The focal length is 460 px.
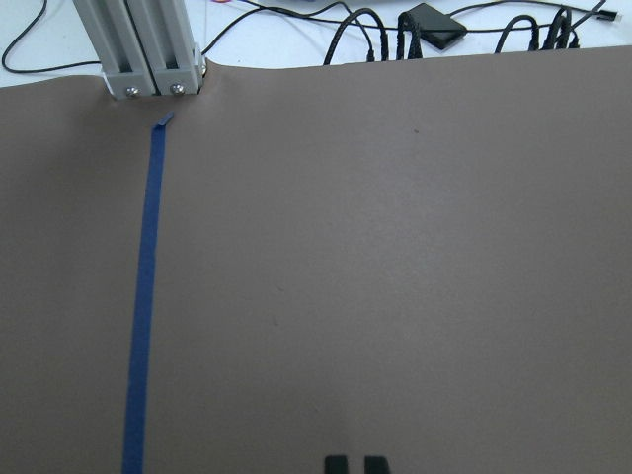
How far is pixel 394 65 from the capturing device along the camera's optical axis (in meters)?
0.37

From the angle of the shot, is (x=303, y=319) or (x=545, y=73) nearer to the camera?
(x=303, y=319)

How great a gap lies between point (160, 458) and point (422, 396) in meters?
0.13

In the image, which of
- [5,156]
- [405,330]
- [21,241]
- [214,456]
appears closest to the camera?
[214,456]

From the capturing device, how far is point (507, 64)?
1.225 feet

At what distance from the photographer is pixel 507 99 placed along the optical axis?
35.2cm

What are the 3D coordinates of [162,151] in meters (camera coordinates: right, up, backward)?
(-0.109, 0.059, -0.321)

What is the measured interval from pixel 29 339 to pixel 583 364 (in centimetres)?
30.2

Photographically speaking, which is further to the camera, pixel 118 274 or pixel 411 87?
pixel 411 87

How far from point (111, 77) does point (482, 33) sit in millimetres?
446

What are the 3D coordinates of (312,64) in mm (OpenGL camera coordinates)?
(-6, 199, -533)

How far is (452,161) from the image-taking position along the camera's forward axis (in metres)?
0.32

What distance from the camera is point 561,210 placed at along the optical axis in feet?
0.98

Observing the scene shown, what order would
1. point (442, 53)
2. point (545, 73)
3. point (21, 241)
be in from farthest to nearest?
point (442, 53) → point (545, 73) → point (21, 241)

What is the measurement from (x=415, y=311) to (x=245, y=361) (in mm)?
99

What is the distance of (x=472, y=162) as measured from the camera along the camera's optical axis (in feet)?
1.05

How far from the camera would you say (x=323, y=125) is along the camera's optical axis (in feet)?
1.10

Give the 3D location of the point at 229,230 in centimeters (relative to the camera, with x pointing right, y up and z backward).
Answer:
(-5.5, 0.3, -28.8)

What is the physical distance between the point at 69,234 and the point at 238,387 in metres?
0.15

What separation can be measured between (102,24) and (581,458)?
0.37 meters

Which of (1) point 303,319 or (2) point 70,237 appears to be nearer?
(1) point 303,319

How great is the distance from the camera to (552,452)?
22.3 cm

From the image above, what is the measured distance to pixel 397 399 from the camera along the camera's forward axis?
23.5 cm
